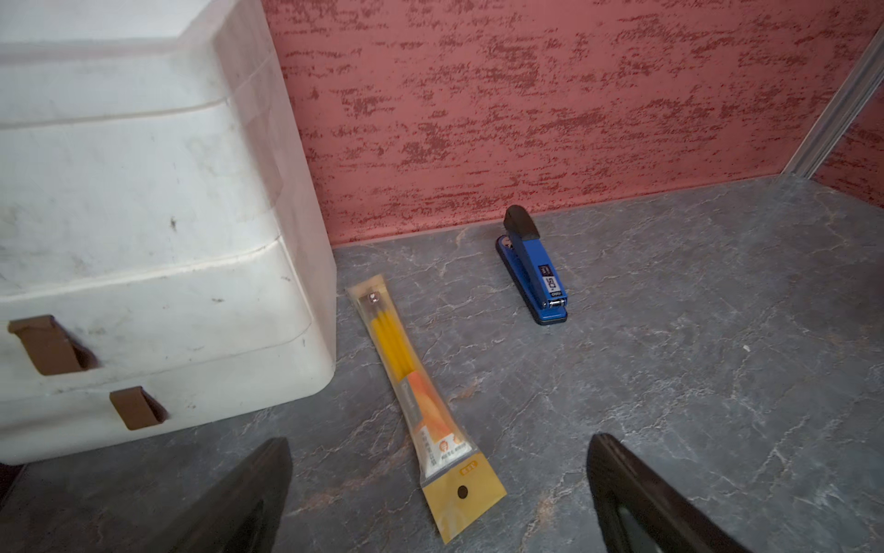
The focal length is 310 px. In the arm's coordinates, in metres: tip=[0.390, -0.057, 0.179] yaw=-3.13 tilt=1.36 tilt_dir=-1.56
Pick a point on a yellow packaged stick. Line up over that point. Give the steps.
Yellow packaged stick: pixel (421, 397)
Where the gripper would land: below the picture
Gap right in the picture ≈ -0.016 m
Gap up in the picture ≈ 0.102 m
Picture right, in the arm's axes = (cos(yaw), sin(yaw)) = (cos(-3.13), sin(-3.13)) = (-1.000, -0.012)
Picture up, in the arm's axes = (-sin(yaw), cos(yaw)) = (0.012, -1.000)
Move = gap right × picture right + gap up × picture up = -0.016 × (-1.000, -0.012) + 0.102 × (0.012, -1.000) = (0.017, -0.102) m
New position = tip + move = (0.390, -0.057) + (0.017, -0.102) = (0.407, -0.159) m
Length of the move = √(0.017² + (-0.102)²) = 0.103 m
Lined up before moving (within 0.02 m)? 0.103 ≥ 0.02, so no
